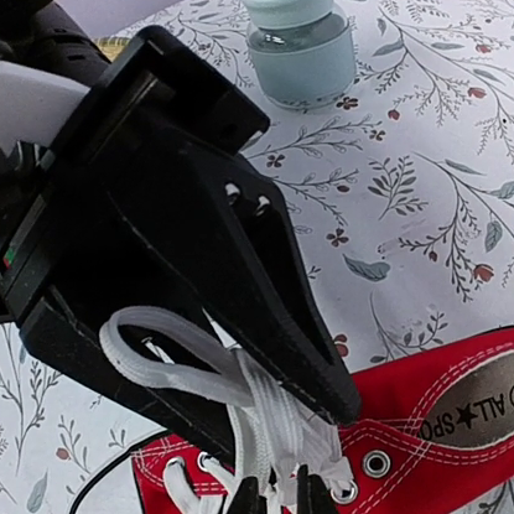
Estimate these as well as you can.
In a 180-degree rotated copy of this photo, is the gripper to the left of the shoe?
no
Horizontally in the camera view, the space between the pale green bottle at pixel (300, 40) and the shoe lies on which side of the pale green bottle at pixel (300, 40), left or right?
right
A robot reported the shoe as the less distant object compared with the pale green bottle at pixel (300, 40). Was that report accurate?
yes
Would the pale green bottle at pixel (300, 40) need a longer hook than the shoe to pull it in to the camera?
yes
